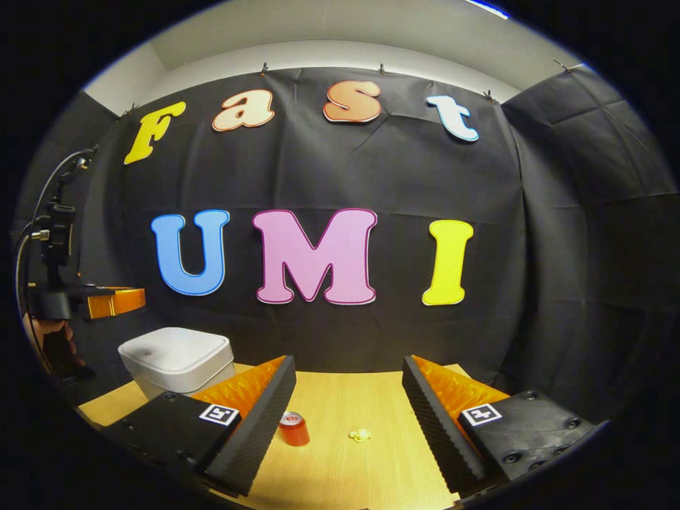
measured distance the surface at column 173, row 185 to the surface at column 462, row 231 = 0.967m
range to the surface at column 305, row 335 = 0.670m
the surface at column 173, row 185 or the surface at column 314, row 426 farther away = the surface at column 173, row 185
farther target (the surface at column 411, row 99, the surface at column 439, row 379) = the surface at column 411, row 99
camera range to the surface at column 462, row 231 = 0.629m
estimated depth of the surface at column 390, row 103 = 0.603m
the surface at column 390, row 103 → the surface at column 314, row 426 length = 1.120m
